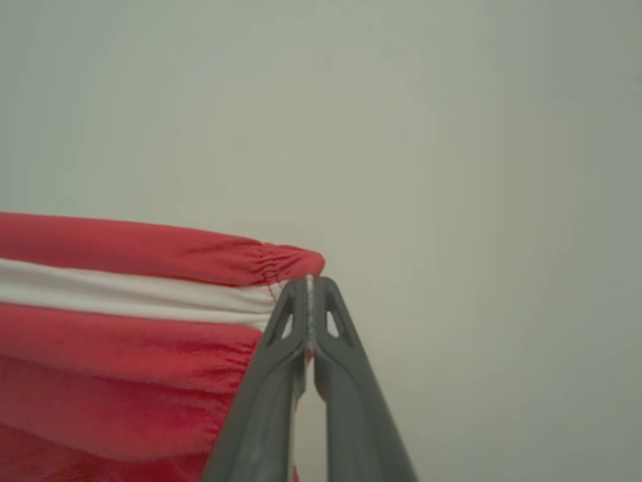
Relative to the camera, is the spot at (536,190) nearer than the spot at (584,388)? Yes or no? No.
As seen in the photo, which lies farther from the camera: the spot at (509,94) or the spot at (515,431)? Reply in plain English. Looks like the spot at (509,94).
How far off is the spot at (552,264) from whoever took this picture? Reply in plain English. About 41.0cm from the camera.
